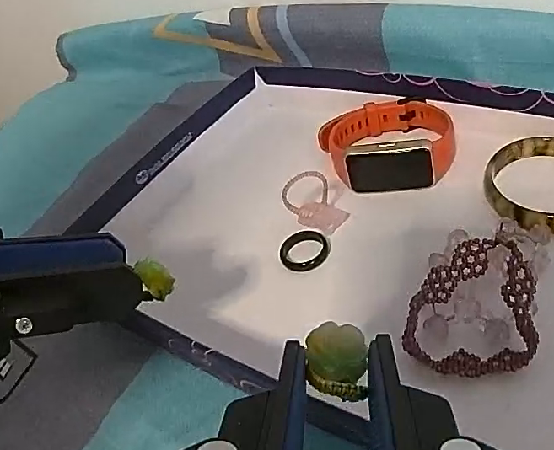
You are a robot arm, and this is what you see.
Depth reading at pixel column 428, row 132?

Approximately 276 mm.

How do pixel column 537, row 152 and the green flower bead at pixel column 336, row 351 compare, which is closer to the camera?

The green flower bead at pixel column 336, row 351.

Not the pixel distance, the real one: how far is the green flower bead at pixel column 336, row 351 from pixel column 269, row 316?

Approximately 95 mm.

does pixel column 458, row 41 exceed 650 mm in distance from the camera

Nope.

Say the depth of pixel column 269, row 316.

Approximately 215 mm.

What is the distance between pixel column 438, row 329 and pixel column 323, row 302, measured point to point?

Approximately 51 mm.

